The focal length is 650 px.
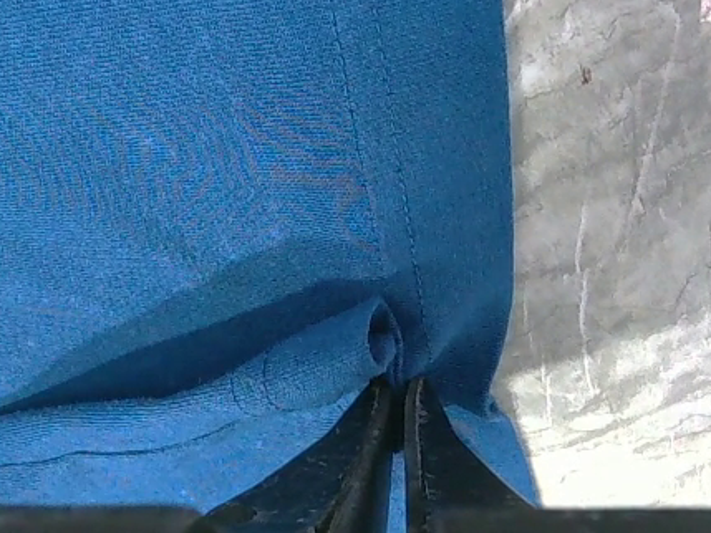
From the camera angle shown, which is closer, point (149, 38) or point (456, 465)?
point (456, 465)

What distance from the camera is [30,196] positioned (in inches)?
5.27

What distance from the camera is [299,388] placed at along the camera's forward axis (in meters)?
0.151

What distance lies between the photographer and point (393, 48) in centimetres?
10.7

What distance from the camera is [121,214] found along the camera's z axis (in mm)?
134

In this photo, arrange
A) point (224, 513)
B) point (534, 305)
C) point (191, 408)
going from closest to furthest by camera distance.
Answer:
point (224, 513), point (534, 305), point (191, 408)

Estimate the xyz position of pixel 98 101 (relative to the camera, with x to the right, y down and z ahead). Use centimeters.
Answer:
(-4.4, -2.8, 12.0)

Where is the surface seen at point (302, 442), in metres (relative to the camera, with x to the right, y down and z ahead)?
(-0.014, 0.046, 0.168)

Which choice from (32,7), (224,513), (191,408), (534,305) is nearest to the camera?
(224,513)

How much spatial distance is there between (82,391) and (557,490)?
0.409 feet

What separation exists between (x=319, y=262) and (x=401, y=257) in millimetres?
17

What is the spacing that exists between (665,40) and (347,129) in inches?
2.12

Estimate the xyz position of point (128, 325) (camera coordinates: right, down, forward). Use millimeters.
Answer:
(-51, 13, 151)

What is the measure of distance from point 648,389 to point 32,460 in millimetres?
162

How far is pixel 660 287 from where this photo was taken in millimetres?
126

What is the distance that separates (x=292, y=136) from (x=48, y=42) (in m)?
0.042

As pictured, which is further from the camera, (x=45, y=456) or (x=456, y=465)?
(x=45, y=456)

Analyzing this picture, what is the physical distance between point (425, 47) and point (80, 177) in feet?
0.229

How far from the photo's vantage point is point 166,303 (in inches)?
5.75

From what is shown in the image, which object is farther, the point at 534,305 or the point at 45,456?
the point at 45,456

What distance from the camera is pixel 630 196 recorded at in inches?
4.55

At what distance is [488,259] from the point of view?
0.415 ft

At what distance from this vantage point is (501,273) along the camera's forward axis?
128mm
